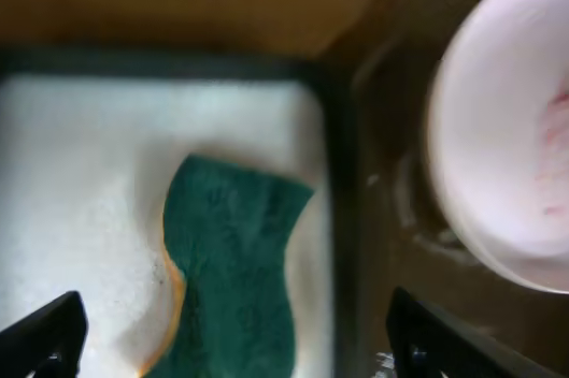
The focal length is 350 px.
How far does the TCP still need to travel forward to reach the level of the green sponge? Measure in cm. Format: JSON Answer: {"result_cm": 7.8}
